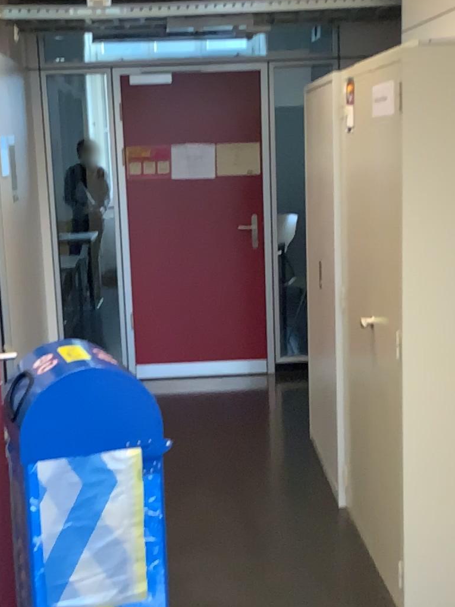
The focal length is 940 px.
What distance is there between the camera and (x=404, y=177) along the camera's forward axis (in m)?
2.94

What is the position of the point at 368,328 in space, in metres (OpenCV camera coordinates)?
(0.56, 0.10, 3.74)

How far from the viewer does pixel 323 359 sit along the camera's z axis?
4.47 metres

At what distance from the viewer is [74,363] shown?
95.0 inches

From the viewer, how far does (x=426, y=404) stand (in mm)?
3097

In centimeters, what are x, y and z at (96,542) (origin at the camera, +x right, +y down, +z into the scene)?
(-34, 63, 245)

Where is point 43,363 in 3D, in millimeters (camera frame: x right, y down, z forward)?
(-500, 164, 2528)

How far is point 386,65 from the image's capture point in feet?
11.3

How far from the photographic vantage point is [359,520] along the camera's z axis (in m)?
3.94

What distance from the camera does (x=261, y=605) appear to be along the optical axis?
129 inches

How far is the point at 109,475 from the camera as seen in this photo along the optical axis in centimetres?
243

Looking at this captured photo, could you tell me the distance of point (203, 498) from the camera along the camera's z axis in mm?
4262
